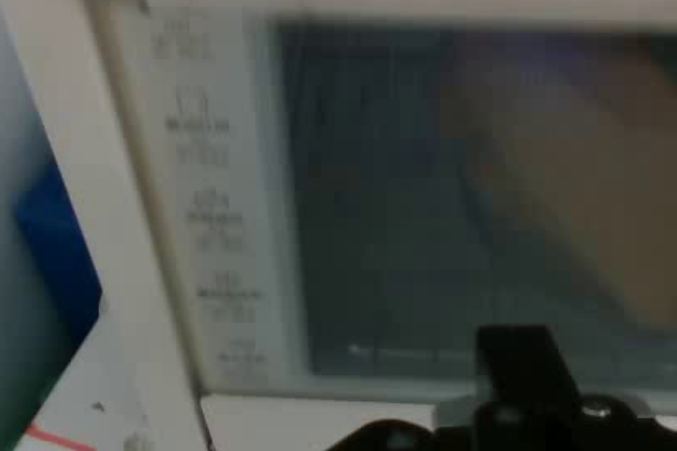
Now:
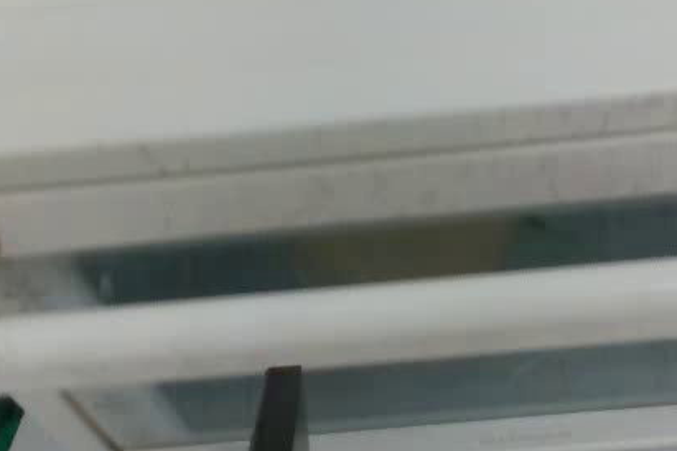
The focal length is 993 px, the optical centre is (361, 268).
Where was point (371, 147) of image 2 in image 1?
out of view
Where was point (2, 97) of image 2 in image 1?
out of view
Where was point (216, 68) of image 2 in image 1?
out of view
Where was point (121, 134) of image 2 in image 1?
out of view
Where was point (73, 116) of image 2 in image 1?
out of view
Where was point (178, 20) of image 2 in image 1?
out of view
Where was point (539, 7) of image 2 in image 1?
out of view
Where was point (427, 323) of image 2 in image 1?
out of view
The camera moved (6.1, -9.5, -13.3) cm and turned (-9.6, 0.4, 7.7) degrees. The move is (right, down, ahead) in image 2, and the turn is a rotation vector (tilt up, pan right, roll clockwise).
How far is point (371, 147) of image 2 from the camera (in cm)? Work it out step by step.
Match in image 1: out of view, so can't triangulate
Estimated depth ~ 27.6 cm
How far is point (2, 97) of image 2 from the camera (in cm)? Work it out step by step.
Match in image 1: out of view, so can't triangulate
Estimated depth ~ 28.0 cm
